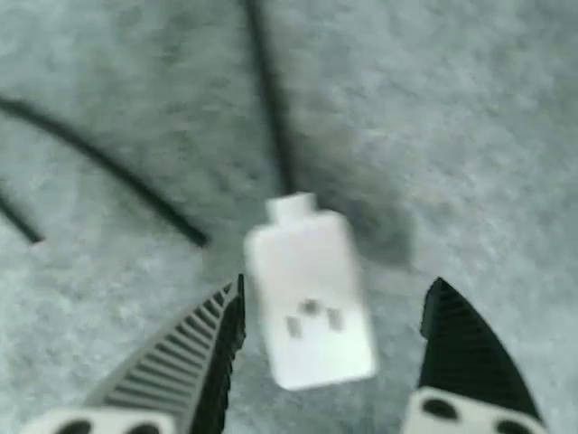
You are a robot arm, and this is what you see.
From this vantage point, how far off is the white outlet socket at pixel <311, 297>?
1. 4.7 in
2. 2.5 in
1
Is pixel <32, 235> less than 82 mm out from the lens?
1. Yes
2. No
2
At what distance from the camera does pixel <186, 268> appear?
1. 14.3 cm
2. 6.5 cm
1
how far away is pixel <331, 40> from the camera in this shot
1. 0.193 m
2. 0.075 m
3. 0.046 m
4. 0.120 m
4
